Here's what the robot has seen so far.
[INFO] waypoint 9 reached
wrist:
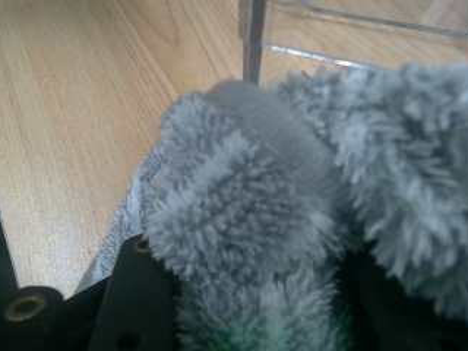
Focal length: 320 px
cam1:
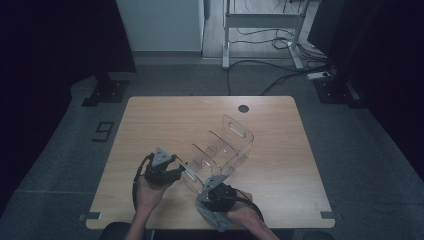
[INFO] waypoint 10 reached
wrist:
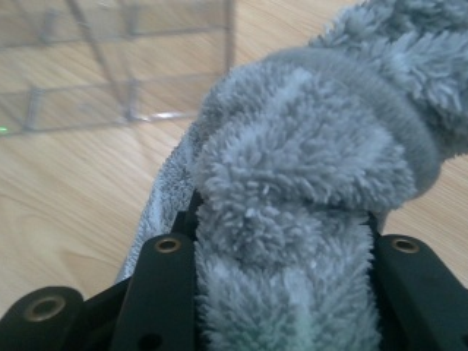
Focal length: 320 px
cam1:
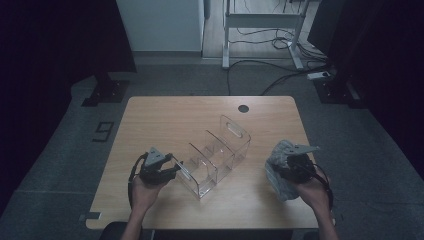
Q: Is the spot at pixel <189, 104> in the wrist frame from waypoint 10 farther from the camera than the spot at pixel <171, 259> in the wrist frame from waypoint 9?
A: Yes
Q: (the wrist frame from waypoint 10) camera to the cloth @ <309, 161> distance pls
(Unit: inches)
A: 2.7
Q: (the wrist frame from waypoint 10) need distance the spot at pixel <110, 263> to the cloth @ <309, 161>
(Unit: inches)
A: 6.9
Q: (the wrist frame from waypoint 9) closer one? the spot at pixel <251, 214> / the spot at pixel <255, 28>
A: spot at pixel <251, 214>
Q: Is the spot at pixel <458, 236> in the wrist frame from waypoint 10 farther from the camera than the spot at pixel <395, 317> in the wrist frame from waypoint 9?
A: Yes
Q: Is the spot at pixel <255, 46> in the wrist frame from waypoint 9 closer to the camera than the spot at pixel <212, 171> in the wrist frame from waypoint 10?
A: No
